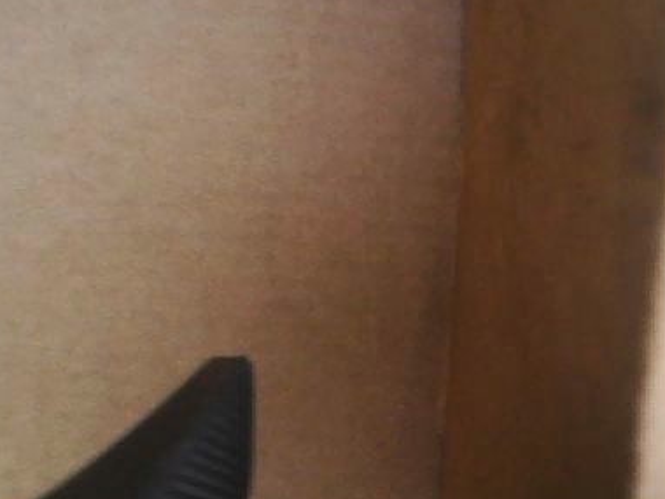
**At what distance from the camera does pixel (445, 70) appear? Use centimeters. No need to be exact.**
It's about 14 centimeters away.

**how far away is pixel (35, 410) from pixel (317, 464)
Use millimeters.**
Roughly 52 millimeters.

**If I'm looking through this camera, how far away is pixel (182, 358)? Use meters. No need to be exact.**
I'd say 0.16 meters.

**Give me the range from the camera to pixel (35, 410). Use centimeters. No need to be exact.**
Maybe 17 centimeters.

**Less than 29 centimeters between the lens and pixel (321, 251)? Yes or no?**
Yes.

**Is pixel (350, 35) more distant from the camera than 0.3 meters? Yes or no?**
No.

